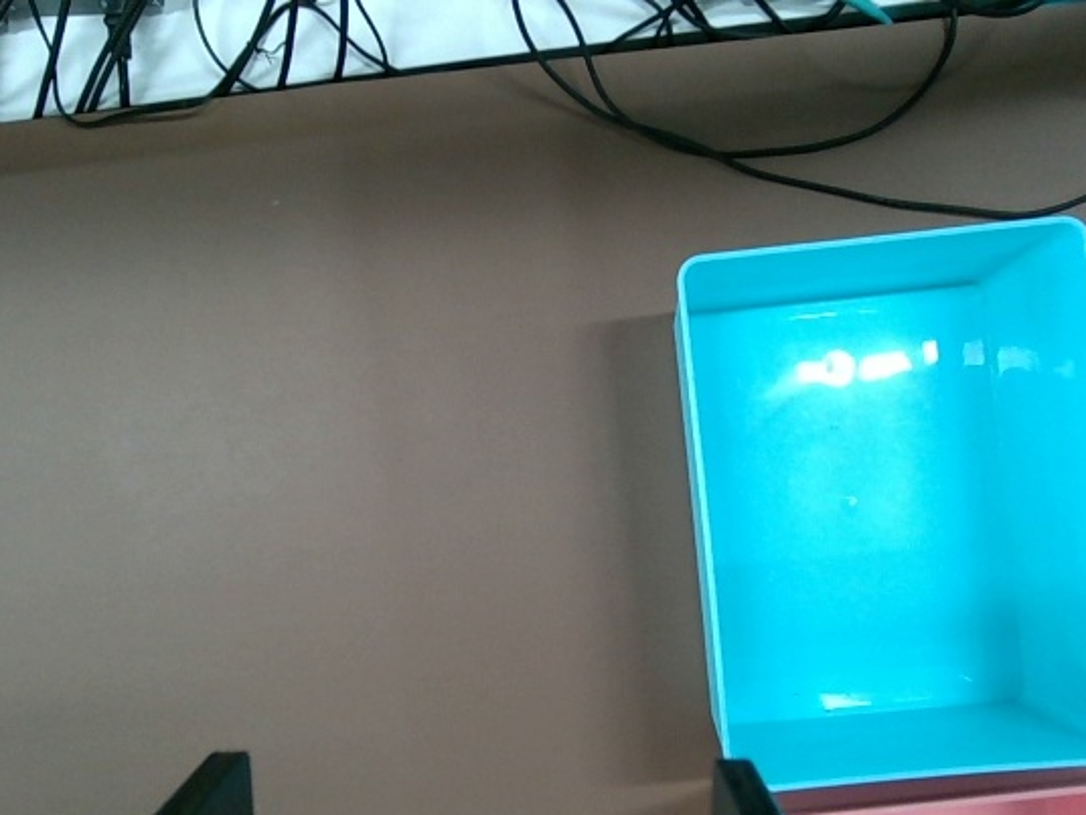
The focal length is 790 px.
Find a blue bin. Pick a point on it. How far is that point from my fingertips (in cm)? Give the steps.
Where the fingertips would meet: at (488, 775), depth ≈ 16.4 cm
Blue bin: at (914, 603), depth ≈ 55.6 cm
Forward = object depth - fingertip depth = 55.6 - 16.4 = 39.2 cm
Right of the fingertips ≈ 27.8 cm
Down from the fingertips ≈ 2.1 cm
Total distance = √(forward² + right² + down²) = √(39.2² + 27.8² + 2.1²) = 48.1 cm
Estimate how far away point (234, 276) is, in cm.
58.5
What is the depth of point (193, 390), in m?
0.585
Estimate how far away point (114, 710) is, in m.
0.584
